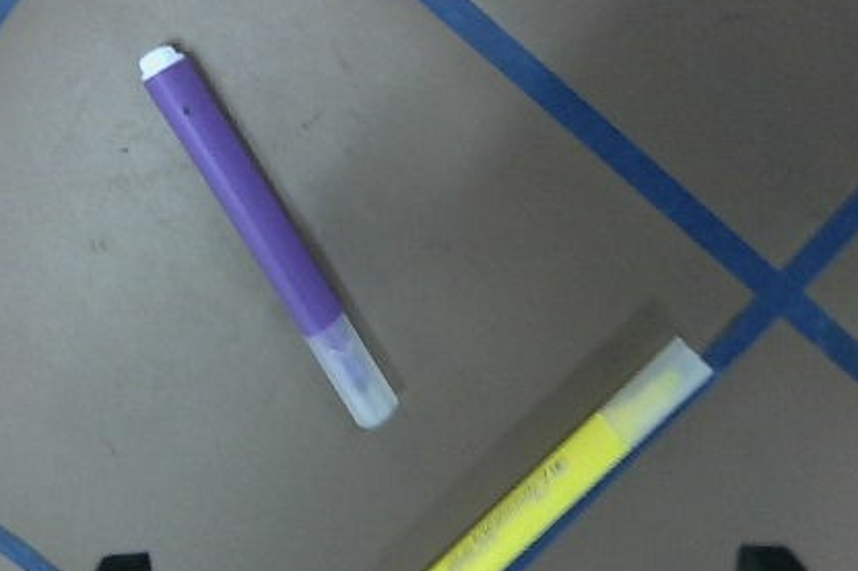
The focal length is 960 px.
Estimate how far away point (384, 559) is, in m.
0.331
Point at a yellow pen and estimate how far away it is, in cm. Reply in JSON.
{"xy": [555, 504], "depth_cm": 31.2}
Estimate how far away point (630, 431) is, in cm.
30.6
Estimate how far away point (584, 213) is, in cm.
29.9
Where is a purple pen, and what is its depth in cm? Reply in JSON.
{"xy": [267, 254], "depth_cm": 29.4}
